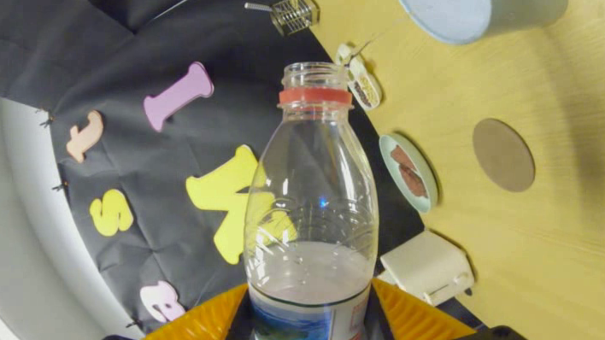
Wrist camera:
Checking: how far is the point at (239, 139) from my camera right now?
841 millimetres

Can you measure the point at (502, 256) to the point at (123, 179)?
1213 millimetres

Locate a round brown coaster and estimate the distance from the camera (millimetres). If something is missing from the image, reply "None".
(504, 154), 290 millimetres

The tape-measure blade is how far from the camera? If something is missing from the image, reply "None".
None

